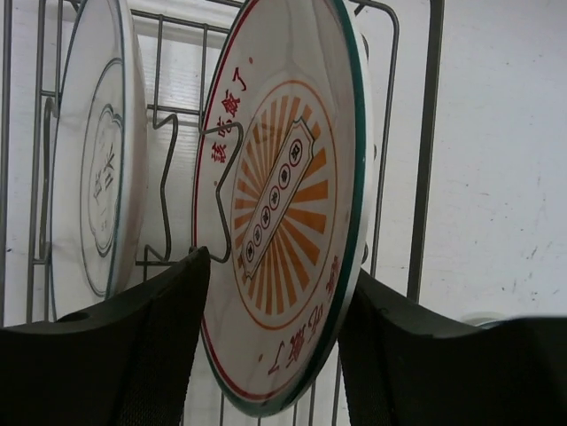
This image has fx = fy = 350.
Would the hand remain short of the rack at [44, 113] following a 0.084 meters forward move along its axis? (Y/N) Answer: Y
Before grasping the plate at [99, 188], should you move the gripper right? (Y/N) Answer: N
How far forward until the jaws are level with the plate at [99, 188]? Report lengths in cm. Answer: 4.5 centimeters
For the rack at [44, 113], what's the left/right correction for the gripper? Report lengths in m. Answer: left by 0.161 meters
